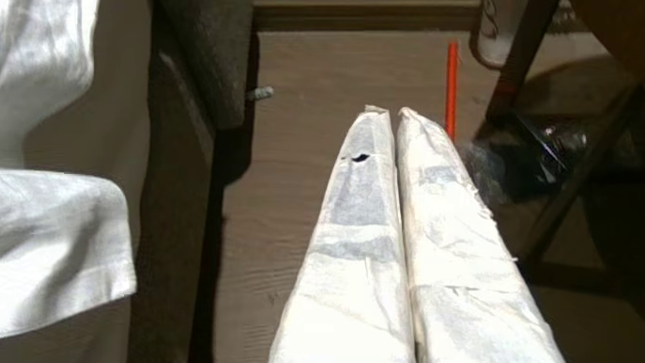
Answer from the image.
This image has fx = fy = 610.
Going straight from the surface at (269,121) to the surface at (275,54) covers 12.7cm.
Along the camera's viewing axis, the surface at (296,89) is 92.7cm out.
When the surface at (261,95) and the surface at (100,204) are compared by camera distance, the farther is the surface at (261,95).
A straight line from the surface at (100,204) to the surface at (296,89) would be 69.1cm long.
The estimated depth of the surface at (52,283) from the camera is 23.6cm.
The surface at (217,227) has a depth from the camera of 83.0cm.
The estimated depth of the surface at (269,121) from the camera is 90.1cm.
The range from the camera to the surface at (275,54) is 95.9cm.
